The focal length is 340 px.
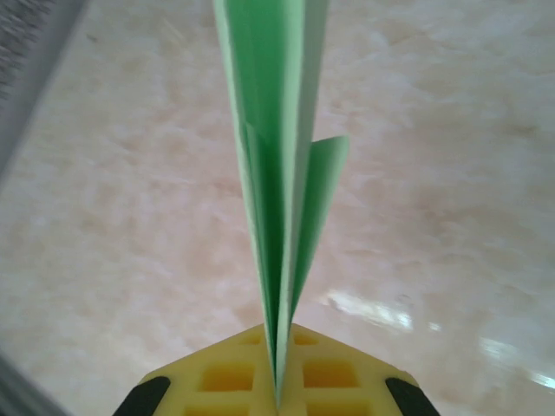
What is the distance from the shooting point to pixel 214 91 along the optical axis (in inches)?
16.12

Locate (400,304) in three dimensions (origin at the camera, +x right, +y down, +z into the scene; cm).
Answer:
(9.0, 6.9, 25.1)

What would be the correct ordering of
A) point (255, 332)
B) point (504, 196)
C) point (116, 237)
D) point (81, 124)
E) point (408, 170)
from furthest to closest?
1. point (81, 124)
2. point (116, 237)
3. point (408, 170)
4. point (504, 196)
5. point (255, 332)

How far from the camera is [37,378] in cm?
39.6

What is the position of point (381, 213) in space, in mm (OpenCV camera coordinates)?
(84, 1, 278)

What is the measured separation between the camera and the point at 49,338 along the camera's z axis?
1.336 feet

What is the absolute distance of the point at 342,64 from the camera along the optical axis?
1.112 feet

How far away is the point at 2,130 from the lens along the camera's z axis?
1.925 feet

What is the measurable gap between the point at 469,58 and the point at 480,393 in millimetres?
257

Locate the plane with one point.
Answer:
(273,130)

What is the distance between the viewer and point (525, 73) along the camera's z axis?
0.858 ft

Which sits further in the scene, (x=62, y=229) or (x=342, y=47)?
(x=62, y=229)

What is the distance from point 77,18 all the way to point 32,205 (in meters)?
0.383

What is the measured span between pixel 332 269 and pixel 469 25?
0.243m

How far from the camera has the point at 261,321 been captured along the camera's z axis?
295mm

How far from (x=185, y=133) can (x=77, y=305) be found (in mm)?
243

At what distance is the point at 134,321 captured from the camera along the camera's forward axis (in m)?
0.357

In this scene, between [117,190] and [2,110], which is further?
[2,110]
